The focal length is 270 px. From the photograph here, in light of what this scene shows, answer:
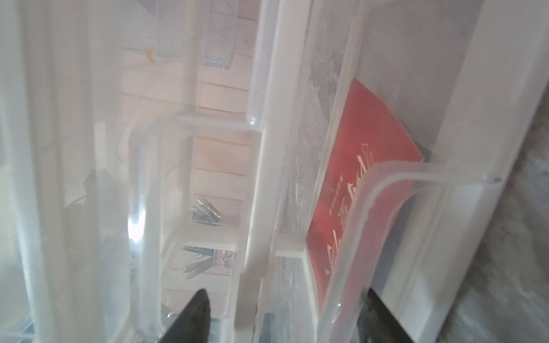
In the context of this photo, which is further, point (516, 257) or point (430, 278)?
point (430, 278)

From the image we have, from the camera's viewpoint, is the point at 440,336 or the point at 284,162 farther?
the point at 440,336

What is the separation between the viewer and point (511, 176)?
0.261ft

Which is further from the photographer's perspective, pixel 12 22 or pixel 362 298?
pixel 362 298

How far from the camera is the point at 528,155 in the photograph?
0.07 metres

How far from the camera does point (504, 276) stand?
0.08m

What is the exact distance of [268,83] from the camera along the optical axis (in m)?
0.07

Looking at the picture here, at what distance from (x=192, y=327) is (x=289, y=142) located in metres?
0.06

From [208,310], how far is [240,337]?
0.052ft

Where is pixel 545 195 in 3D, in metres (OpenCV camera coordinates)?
(0.072, 0.006, 0.070)

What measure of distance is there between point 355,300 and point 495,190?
5.6 centimetres

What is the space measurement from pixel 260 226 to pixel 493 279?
74mm

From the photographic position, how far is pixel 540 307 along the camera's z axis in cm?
7.1

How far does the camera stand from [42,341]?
0.343ft

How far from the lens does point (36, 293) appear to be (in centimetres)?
9.6

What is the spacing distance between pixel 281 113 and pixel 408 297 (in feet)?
0.31

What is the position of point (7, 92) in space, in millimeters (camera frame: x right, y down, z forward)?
(-69, -19, 72)

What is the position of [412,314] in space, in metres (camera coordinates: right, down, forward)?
(0.056, 0.053, 0.113)

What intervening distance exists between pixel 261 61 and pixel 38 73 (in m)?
0.06

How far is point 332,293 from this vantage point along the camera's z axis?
93 millimetres

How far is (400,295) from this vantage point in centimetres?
11.9
